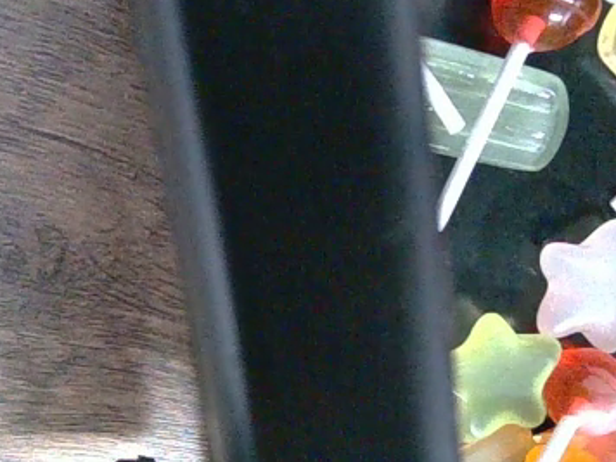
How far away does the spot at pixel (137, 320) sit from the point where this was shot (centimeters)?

The spot at pixel (137, 320) sits about 10.3 centimeters away.

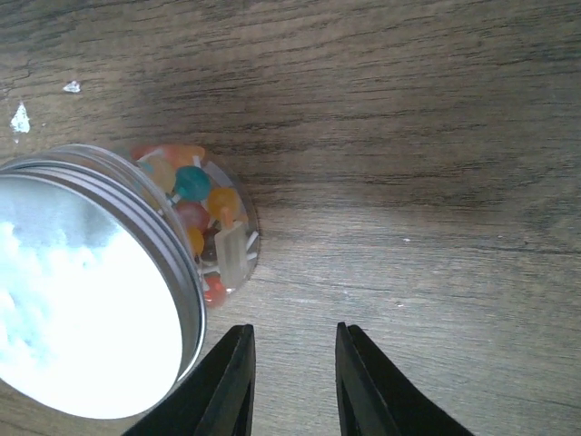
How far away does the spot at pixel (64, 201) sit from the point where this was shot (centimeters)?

The spot at pixel (64, 201) sits about 8.9 centimeters away.

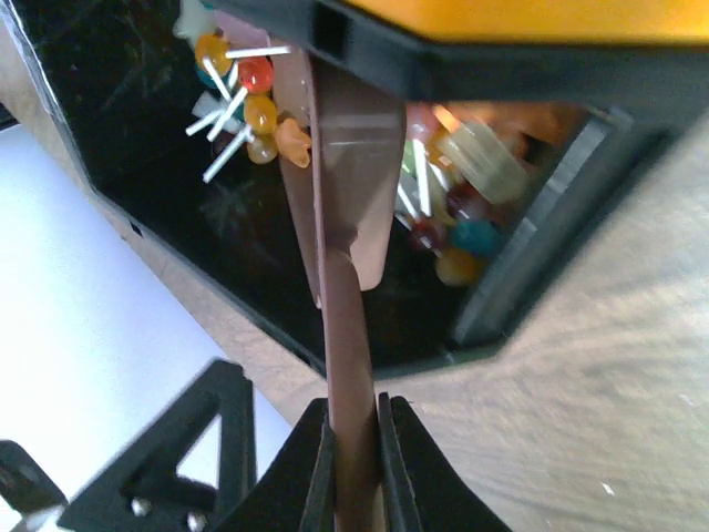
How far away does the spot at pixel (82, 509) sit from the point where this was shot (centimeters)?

The spot at pixel (82, 509) sits about 15.1 centimeters away.

